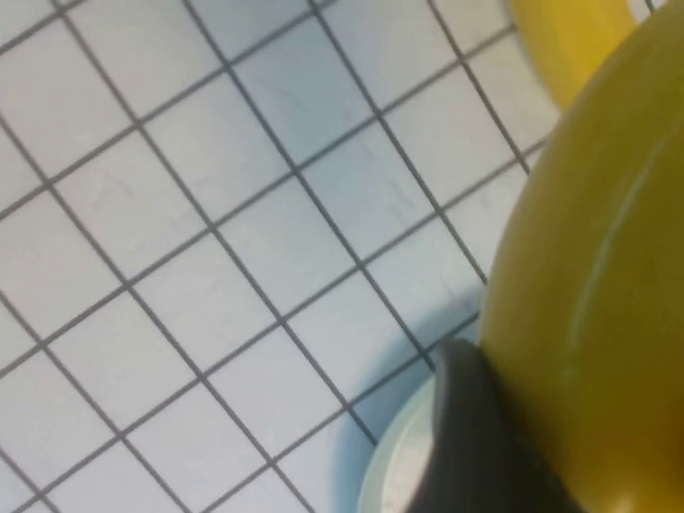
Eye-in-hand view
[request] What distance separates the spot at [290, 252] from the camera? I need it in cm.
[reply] 26.6 cm.
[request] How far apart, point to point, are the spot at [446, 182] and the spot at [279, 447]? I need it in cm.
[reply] 13.2 cm.
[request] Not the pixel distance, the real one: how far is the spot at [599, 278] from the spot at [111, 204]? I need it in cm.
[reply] 21.2 cm.
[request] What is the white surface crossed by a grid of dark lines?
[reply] A tiled surface
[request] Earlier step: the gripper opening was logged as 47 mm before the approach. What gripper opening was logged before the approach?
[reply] 47 mm
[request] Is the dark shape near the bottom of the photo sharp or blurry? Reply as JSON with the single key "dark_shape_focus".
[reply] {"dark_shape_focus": "blurry"}
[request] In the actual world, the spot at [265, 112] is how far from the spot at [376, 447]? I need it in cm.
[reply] 14.5 cm.
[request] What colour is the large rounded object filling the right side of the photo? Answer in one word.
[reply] Yellow
